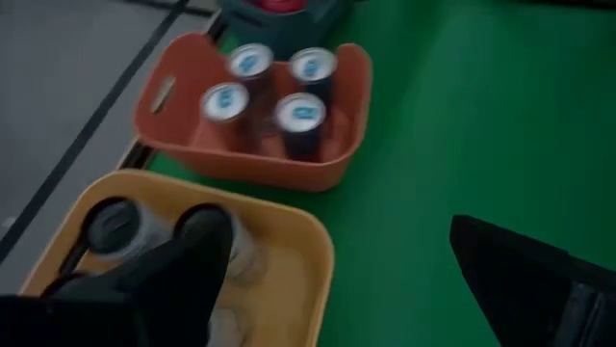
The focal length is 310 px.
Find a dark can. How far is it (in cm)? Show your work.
Pixel: (225, 96)
Edge pixels: (208, 120), (247, 115)
Apparent span = sqrt((247 - 208)**2 + (120 - 115)**2) = 39 px
Real span ~ 4.6 cm
Distance from the camera = focal length * real span / apparent span = 310 * 4.6 / 39 = 36.6 cm
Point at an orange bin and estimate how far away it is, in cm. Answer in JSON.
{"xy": [174, 130], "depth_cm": 44.8}
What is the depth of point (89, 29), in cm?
196.3
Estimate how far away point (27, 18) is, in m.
2.044
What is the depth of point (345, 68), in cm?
44.2
